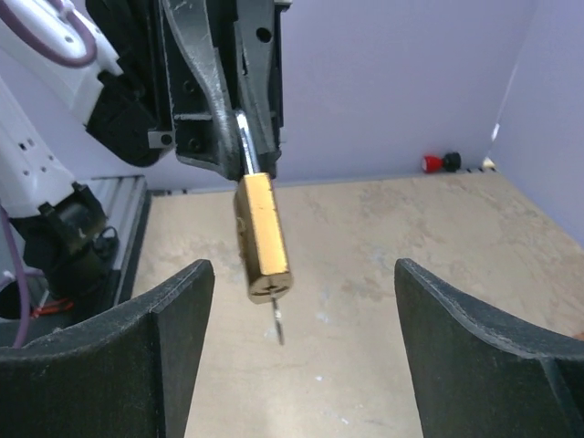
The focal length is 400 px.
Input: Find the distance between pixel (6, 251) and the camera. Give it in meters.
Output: 0.604m
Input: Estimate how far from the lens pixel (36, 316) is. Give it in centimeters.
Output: 49.6cm
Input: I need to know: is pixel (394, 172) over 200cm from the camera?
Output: nope
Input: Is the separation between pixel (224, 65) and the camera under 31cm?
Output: yep
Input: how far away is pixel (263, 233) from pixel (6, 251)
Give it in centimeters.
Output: 62.5cm
